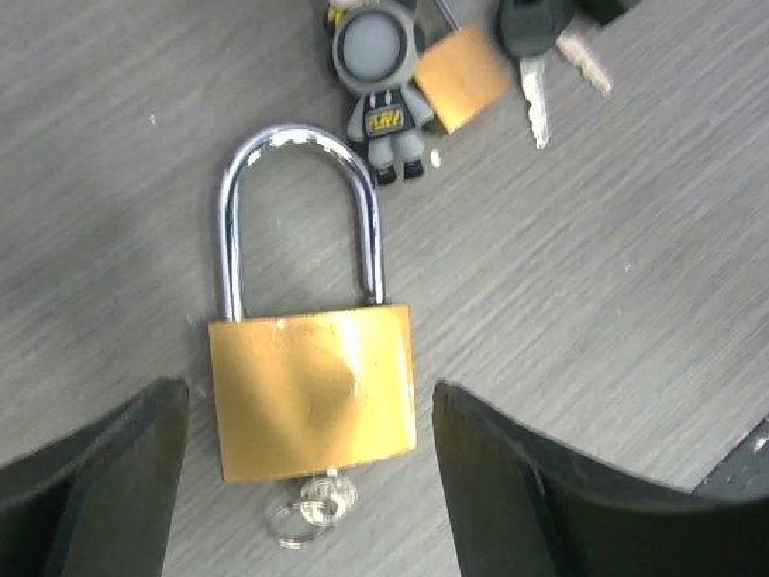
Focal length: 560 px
- how far to the brass padlock near 311,387 from the fingertips
In cm, please.
- roughly 2.2 cm
- The gripper tips — how far from the figurine near 376,44 (cm)?
- roughly 10.5 cm
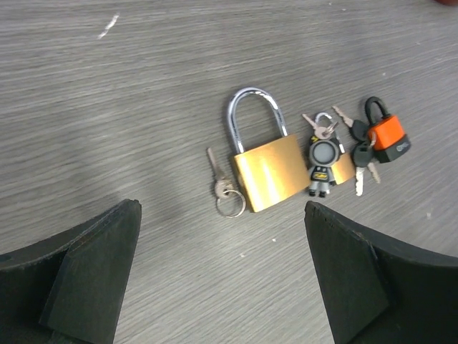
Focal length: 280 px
- how far to the key near 358,128 from the fingertips
In cm, please.
- roughly 22.1 cm
- The gripper tips — how far from the padlock near 273,173 (cm)?
- roughly 9.5 cm
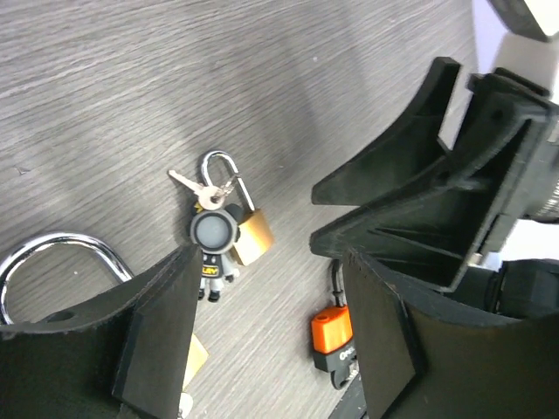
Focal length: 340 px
- how far to the padlock from the fingertips
In cm, please.
- roughly 7.2 cm
- The gripper tips — how far from the small key near 210,196 (cm)?
- roughly 6.2 cm
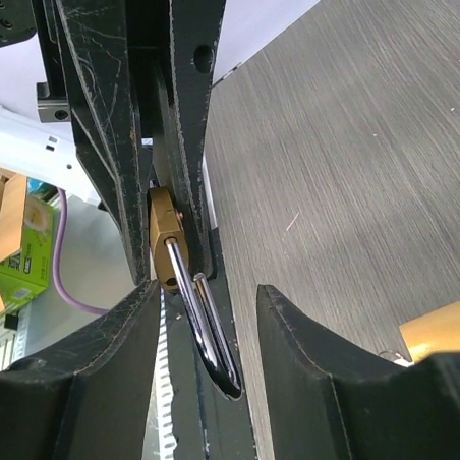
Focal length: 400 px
- how far to the padlock near 447,330 from the fingertips
In cm, please.
- roughly 23.4 cm
